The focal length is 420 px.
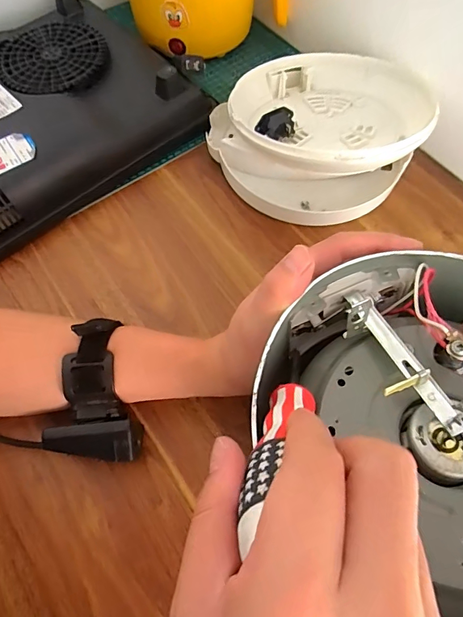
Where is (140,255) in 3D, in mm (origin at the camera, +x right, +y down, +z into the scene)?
(-94, -54, 427)

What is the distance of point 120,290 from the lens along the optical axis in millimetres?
408

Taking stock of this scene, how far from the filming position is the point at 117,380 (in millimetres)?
307

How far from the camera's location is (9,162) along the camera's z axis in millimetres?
407

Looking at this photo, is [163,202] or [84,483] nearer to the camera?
[84,483]

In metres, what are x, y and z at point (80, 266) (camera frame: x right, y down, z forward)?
(-0.153, -0.043, 0.421)

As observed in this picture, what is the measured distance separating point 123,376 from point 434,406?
0.680 ft

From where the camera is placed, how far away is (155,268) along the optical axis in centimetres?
41.8

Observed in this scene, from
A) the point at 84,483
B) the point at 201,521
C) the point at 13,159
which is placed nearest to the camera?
the point at 201,521

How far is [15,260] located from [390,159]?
14.84 inches

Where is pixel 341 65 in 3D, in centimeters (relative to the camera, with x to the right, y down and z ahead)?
(12.8, -28.1, 48.0)

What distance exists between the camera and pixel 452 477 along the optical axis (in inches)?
8.12

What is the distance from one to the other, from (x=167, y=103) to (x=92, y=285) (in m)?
0.221

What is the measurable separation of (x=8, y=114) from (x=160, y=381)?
1.136 ft

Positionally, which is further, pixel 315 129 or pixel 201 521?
pixel 315 129

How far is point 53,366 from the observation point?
1.000ft

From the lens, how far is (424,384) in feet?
0.725

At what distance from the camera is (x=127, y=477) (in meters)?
0.333

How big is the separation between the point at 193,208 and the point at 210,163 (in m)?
0.066

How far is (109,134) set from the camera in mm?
452

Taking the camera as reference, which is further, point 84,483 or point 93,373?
point 84,483

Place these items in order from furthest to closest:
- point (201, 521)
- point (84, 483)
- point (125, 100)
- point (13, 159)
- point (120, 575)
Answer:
point (125, 100) > point (13, 159) > point (84, 483) > point (120, 575) > point (201, 521)

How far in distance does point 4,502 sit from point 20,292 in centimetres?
19.0
